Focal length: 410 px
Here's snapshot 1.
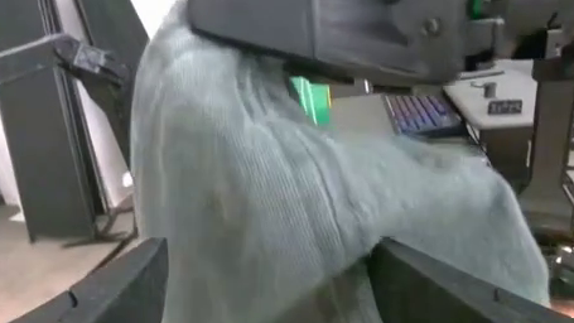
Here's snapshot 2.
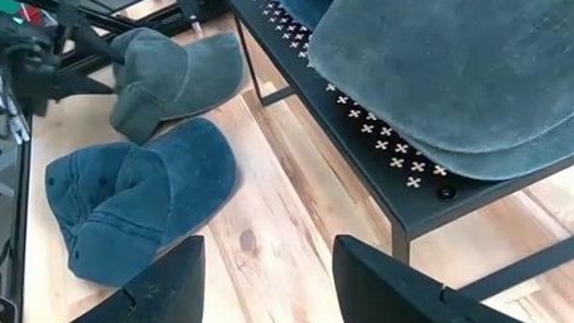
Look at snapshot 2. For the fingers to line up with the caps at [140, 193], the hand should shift 10.9 centimeters left.
